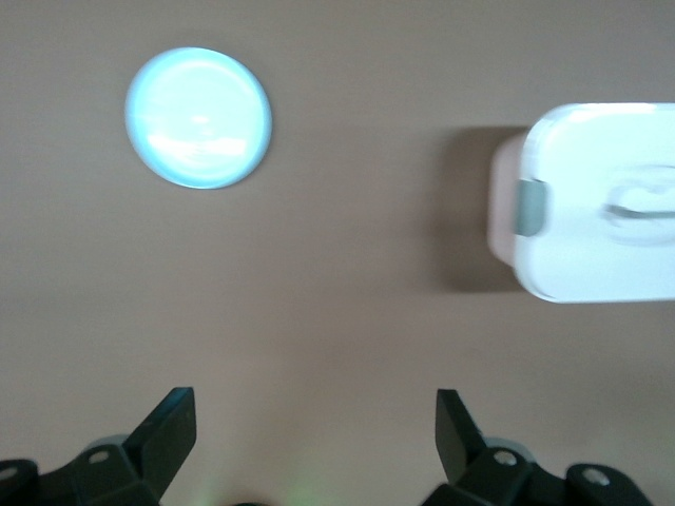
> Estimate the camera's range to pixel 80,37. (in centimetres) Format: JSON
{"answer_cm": 53.9}
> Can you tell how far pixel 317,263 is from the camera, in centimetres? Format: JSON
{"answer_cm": 62.6}
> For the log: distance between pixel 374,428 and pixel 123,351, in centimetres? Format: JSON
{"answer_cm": 42.3}
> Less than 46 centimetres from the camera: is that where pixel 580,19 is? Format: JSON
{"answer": false}
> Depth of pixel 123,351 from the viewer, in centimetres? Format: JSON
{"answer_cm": 62.6}
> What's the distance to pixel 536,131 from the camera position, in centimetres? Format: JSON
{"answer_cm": 46.9}
